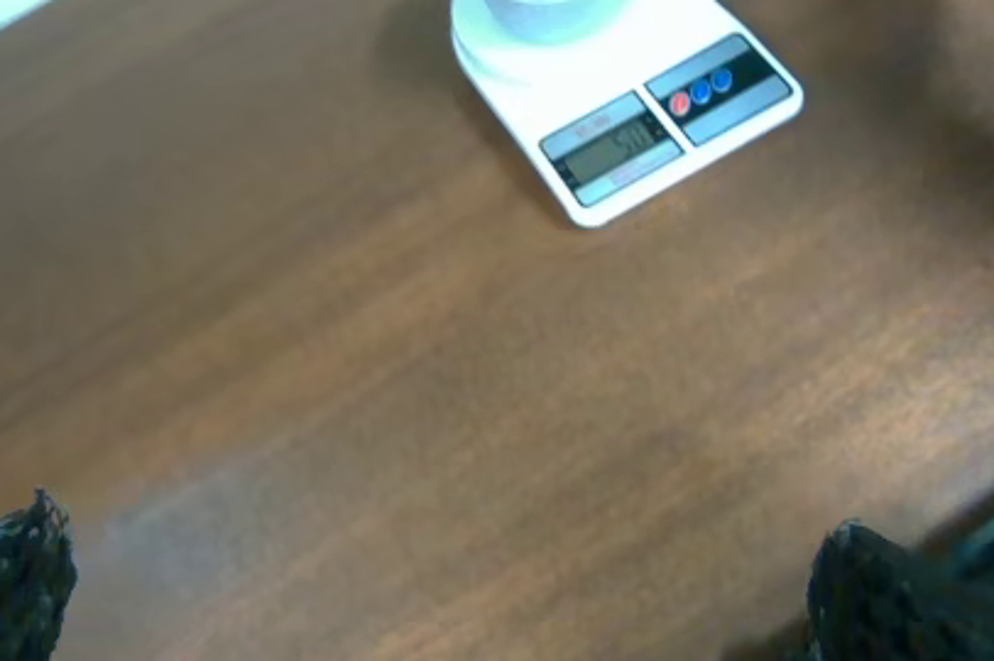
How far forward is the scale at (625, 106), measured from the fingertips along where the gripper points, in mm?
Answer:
About 399 millimetres
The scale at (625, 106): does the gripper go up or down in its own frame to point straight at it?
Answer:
Down
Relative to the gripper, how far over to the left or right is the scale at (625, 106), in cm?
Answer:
10.1 centimetres right
